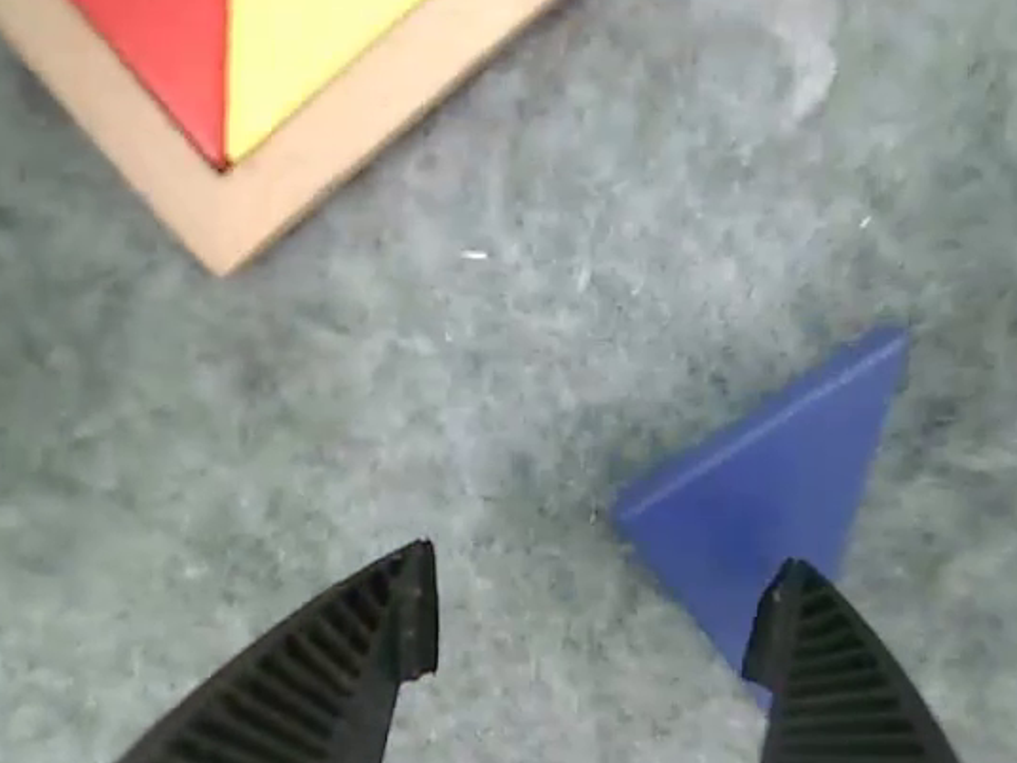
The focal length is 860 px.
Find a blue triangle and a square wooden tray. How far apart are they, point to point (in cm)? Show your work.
Blue triangle: pixel (769, 492), depth ≈ 13.8 cm
Square wooden tray: pixel (224, 215), depth ≈ 13.0 cm
Gap in the image plane ≈ 9.5 cm
Depth gap = 13.8 − 13.0 = 0.8 cm
Straight-line distance = √(gap in the image plane² + depth gap²) = √(9.5² + 0.8²) = 9.5 cm
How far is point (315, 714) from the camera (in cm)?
9.4
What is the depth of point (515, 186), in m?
0.134
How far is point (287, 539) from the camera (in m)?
0.152
